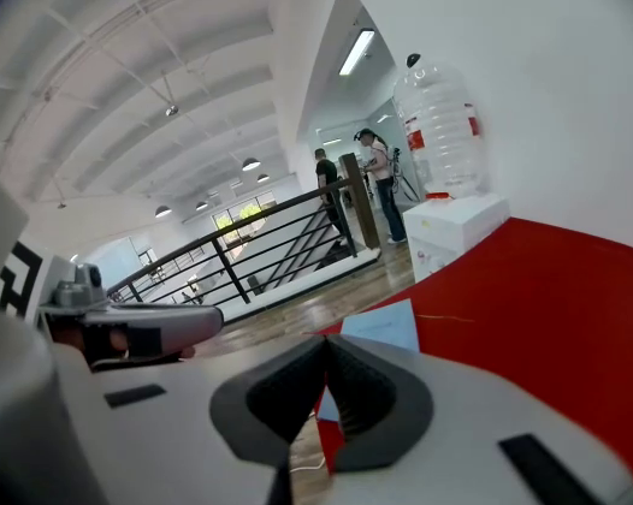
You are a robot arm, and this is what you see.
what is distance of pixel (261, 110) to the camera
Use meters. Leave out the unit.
3.937
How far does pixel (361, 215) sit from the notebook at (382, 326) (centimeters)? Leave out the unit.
188.3
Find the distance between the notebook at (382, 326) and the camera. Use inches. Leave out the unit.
12.2
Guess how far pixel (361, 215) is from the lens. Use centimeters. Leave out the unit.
205.9
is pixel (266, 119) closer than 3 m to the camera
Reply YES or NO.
NO.
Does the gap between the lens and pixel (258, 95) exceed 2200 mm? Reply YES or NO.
YES.
